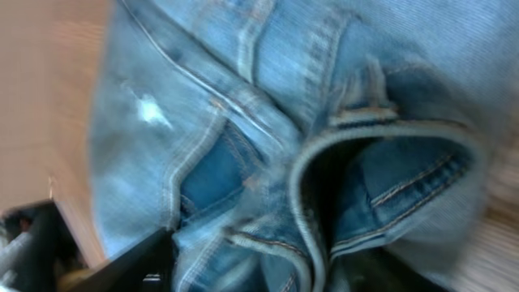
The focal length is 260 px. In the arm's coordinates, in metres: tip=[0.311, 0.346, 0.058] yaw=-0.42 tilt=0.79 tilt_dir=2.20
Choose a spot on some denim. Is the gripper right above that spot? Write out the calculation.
Denim: at (290, 130)
Spot straight below the gripper: (337, 201)
Error right in the picture ≈ -0.009 m
Error up in the picture ≈ 0.039 m
Picture right, in the arm's axes = (cos(yaw), sin(yaw)) = (cos(-0.42), sin(-0.42)) = (0.913, -0.408)
Picture up, in the arm's axes = (-sin(yaw), cos(yaw)) = (0.408, 0.913)
Move = error right × picture right + error up × picture up = -0.009 × (0.913, -0.408) + 0.039 × (0.408, 0.913) = (0.008, 0.039) m
New position = tip + move = (0.311, 0.346) + (0.008, 0.039) = (0.319, 0.385) m
Distance to move = √(0.008² + 0.039²) = 0.040 m
Lined up (within 0.02 m)? 0.040 ≥ 0.02, so no
